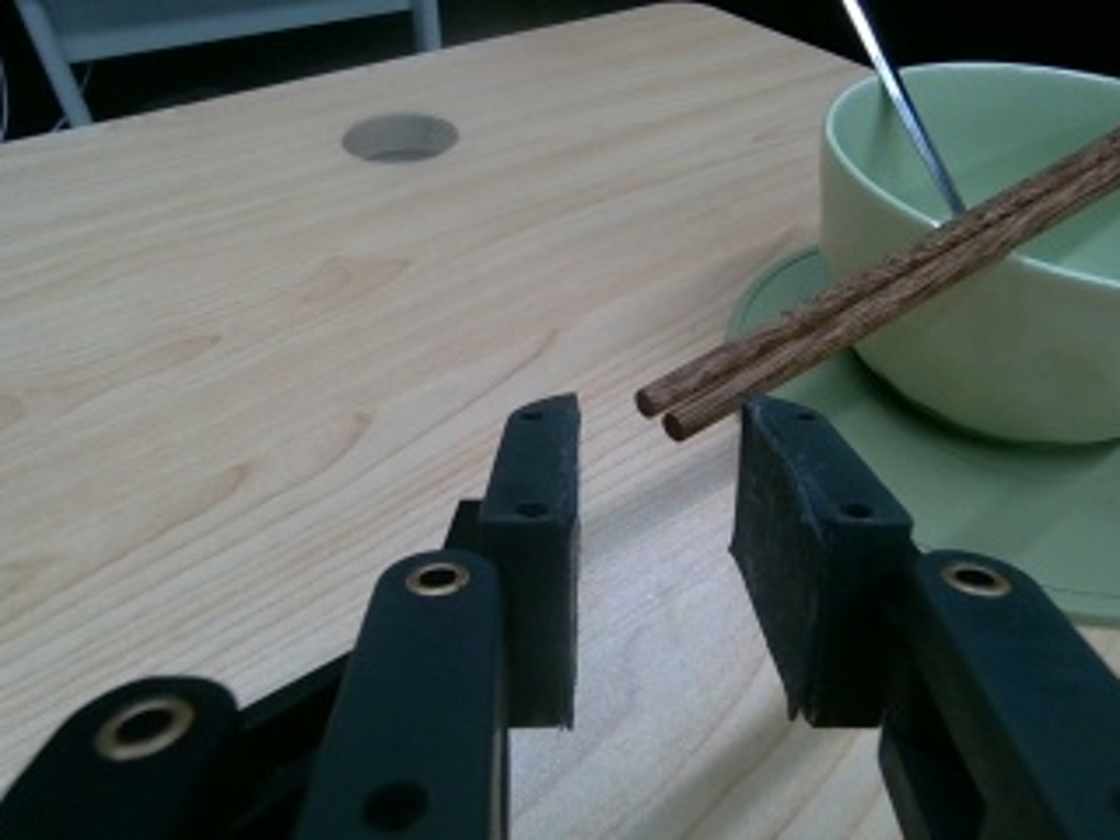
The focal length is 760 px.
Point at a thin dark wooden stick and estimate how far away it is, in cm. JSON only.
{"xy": [750, 362], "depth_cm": 9.6}
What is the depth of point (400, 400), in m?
0.214
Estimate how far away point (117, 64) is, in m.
1.570
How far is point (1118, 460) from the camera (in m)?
0.199
